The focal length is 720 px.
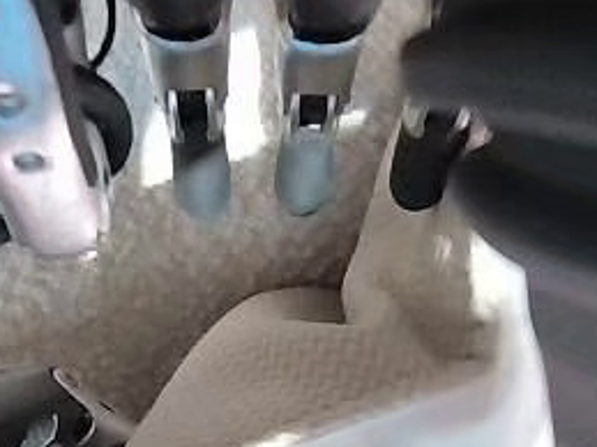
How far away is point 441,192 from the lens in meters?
0.186

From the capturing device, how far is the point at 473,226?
0.076 metres

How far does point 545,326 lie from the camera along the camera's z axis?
0.248ft

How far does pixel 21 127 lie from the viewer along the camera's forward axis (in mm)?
95

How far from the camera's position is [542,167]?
0.068m

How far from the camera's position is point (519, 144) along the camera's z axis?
69 mm

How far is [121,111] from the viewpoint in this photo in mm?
143

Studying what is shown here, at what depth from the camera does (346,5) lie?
0.432ft
